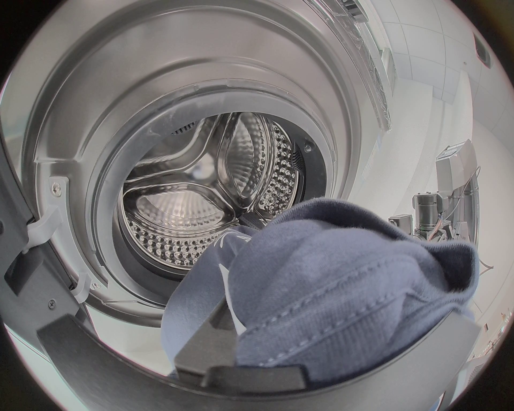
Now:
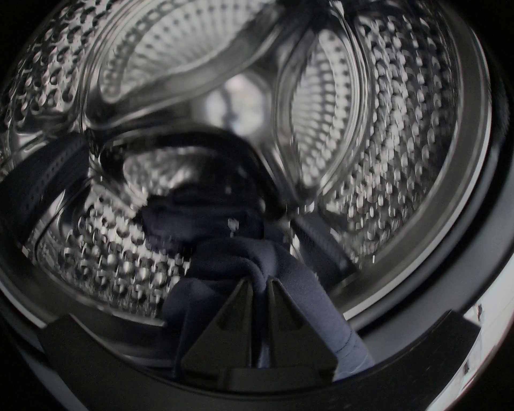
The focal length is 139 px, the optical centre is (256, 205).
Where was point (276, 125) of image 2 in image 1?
[218, 171]
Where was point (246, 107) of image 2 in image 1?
[204, 169]
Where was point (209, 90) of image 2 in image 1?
[187, 164]
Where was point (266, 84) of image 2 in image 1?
[212, 157]
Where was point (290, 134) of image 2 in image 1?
[227, 175]
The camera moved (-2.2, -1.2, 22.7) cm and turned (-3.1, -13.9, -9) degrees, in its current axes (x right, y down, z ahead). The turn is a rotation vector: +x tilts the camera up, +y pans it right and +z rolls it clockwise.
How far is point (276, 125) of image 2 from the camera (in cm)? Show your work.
Match in image 1: (218, 171)
Lens distortion: too large to triangulate
Depth by eye ~ 17.3 cm
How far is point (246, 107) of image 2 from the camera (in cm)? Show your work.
Match in image 1: (204, 169)
Lens distortion: too large to triangulate
Depth by eye ~ 15.0 cm
